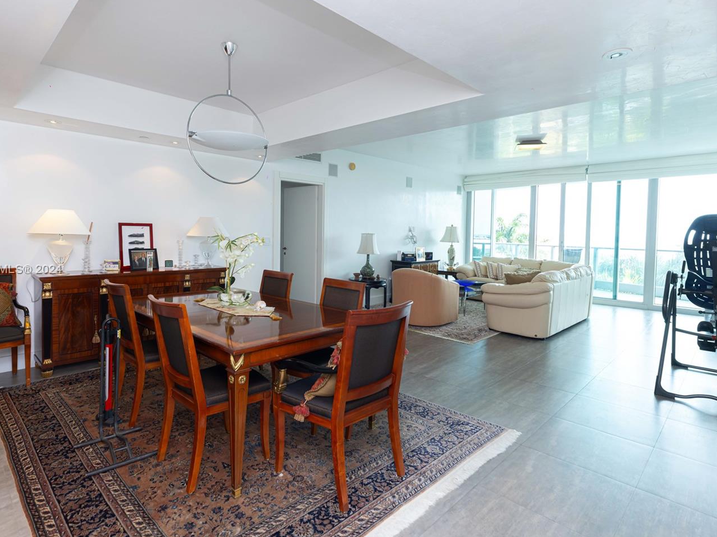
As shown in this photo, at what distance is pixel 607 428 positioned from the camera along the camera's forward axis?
2.96 m

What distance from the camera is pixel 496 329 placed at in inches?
223

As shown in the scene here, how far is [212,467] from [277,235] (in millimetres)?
4029

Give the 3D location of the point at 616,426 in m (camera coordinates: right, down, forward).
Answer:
(1.77, 1.09, 2.99)

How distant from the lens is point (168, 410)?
225 cm

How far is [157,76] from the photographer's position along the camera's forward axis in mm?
3732

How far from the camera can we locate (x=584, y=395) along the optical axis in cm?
355

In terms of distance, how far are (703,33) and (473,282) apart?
506 centimetres

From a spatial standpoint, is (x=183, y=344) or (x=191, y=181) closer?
(x=183, y=344)

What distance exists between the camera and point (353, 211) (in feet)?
23.6

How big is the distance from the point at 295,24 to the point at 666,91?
142 inches

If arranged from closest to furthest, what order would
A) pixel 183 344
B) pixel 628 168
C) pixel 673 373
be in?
pixel 183 344, pixel 673 373, pixel 628 168

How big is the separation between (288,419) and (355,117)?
2764mm

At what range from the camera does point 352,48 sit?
3.24 metres

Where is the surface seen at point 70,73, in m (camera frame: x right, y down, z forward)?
(-2.56, -1.74, 3.56)

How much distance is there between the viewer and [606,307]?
8.03 meters

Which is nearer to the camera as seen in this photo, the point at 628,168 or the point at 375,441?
the point at 375,441

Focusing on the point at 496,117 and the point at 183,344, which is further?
the point at 496,117

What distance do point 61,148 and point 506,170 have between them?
317 inches

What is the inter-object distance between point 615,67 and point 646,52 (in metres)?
0.22

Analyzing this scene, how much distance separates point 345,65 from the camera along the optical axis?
3.58m

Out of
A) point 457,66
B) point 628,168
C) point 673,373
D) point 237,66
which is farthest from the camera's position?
point 628,168

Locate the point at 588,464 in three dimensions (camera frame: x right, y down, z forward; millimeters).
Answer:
(1314, 1130, 2486)
